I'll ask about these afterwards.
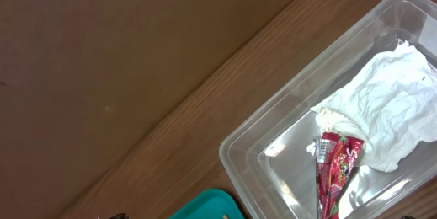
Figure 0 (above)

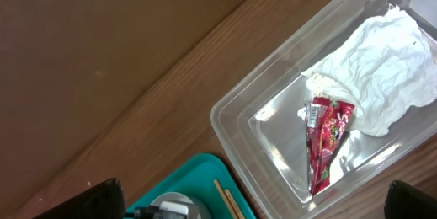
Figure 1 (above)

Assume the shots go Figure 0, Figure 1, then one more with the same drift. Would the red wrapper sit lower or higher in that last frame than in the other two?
higher
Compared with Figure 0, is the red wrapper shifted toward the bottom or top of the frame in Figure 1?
top
